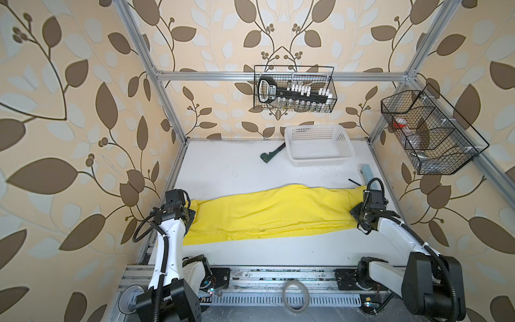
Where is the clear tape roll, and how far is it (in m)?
(307, 295), 0.686 m
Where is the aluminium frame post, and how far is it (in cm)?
(448, 7), 71.9 cm
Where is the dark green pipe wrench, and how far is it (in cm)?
(266, 157), 112.8 cm
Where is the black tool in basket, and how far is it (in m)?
(269, 91), 0.866 m
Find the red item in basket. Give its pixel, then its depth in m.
(395, 124), 0.837 m
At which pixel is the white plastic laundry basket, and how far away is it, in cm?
(317, 145), 120.7 cm
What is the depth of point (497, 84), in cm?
59.1
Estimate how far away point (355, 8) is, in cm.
74.8
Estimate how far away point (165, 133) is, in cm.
108.2
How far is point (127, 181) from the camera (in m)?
0.785
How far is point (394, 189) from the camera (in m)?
1.068
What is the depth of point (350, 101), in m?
1.054
